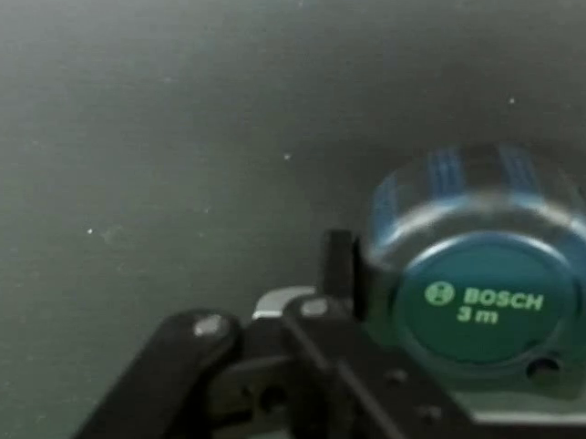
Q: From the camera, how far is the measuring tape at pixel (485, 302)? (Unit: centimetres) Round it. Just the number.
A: 15
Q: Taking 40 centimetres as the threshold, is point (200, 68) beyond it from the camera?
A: nope
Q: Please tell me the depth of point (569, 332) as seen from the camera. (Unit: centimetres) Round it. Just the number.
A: 15
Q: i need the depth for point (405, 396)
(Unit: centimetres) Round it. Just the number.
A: 9
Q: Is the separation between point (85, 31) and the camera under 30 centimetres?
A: yep
